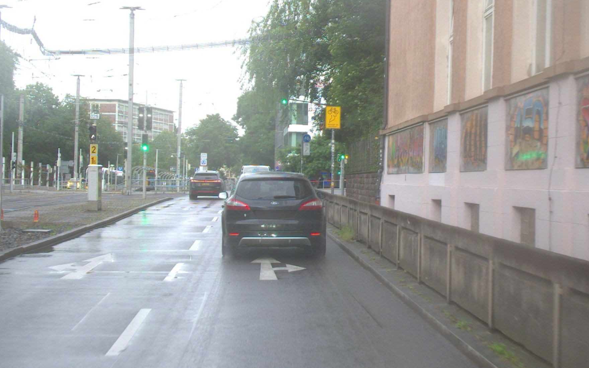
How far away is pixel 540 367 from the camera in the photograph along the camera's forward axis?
26.6 ft

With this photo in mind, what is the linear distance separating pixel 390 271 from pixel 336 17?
117ft

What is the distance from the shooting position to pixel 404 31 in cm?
3476

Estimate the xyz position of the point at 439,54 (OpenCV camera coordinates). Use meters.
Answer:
(3.50, -3.11, 27.80)

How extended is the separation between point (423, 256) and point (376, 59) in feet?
95.0

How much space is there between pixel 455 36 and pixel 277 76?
25574 mm

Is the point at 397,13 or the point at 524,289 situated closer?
the point at 524,289

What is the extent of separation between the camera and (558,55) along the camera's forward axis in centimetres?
1800

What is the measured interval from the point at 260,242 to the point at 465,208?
6.07m

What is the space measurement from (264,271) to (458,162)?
26.4 ft

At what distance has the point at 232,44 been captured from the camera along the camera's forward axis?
156 feet

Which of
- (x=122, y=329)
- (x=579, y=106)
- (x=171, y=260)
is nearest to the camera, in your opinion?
(x=122, y=329)

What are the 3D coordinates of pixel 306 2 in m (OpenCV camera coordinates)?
(0.60, -8.60, 54.86)

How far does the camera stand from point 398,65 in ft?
118

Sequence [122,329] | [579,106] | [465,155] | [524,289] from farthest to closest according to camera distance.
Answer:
[465,155], [579,106], [122,329], [524,289]

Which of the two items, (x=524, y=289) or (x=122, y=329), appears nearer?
(x=524, y=289)

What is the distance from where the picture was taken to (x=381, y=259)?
17.8 m

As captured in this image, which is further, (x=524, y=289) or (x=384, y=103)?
(x=384, y=103)

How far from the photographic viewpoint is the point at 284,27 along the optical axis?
5464 cm

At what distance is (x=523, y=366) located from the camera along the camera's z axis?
8276 millimetres

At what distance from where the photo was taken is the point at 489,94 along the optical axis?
913 inches

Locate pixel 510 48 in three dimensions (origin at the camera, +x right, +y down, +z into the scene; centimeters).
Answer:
(366, -228, 1947)

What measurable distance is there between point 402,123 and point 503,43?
1235 cm
